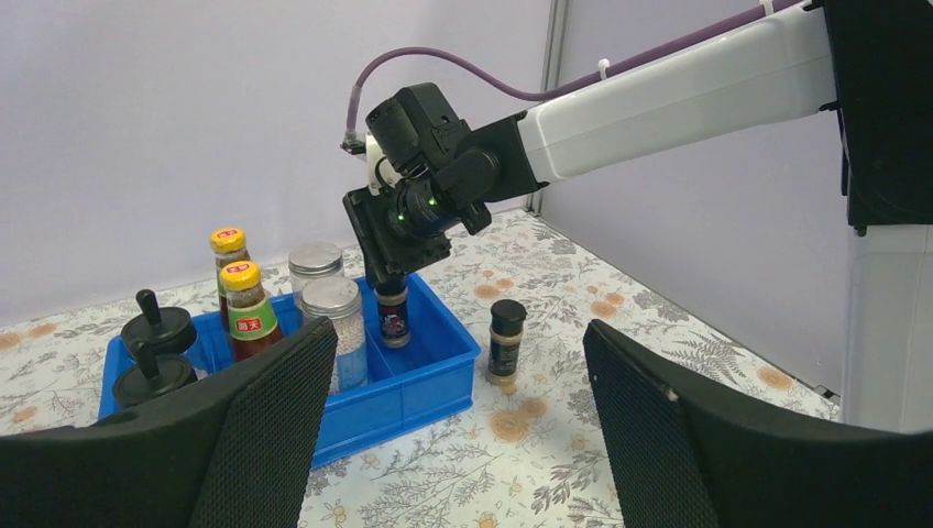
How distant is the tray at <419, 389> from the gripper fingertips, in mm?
~359 millimetres
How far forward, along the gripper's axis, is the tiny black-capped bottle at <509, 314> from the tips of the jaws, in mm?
~225 millimetres
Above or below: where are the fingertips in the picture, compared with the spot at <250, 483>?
Above
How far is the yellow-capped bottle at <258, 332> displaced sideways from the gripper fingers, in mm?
192 millimetres to the left
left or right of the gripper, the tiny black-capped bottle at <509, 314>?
Right
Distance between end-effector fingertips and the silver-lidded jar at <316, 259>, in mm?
~401 millimetres
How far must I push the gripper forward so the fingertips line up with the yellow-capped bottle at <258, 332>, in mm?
~151 millimetres
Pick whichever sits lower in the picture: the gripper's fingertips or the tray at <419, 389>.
The tray at <419, 389>
